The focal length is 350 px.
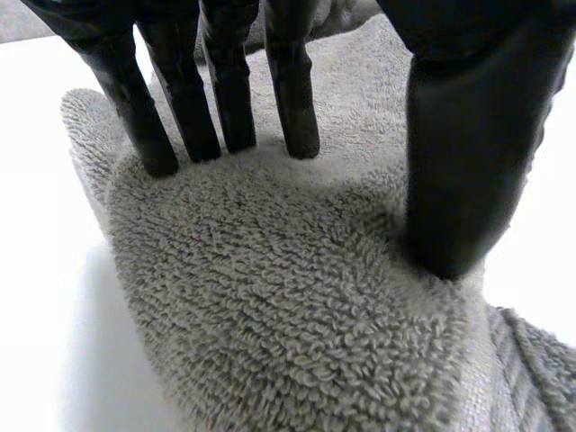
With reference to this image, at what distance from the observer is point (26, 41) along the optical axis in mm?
576

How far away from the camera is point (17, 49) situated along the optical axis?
54.0 cm
